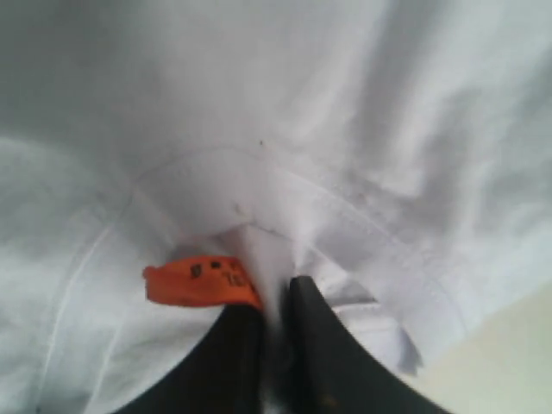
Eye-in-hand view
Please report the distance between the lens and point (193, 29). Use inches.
4.2 inches
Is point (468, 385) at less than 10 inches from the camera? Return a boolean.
true
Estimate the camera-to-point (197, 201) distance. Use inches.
4.8 inches
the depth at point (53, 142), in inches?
4.4 inches
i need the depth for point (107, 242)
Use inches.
4.9 inches
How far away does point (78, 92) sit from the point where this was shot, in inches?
4.2 inches
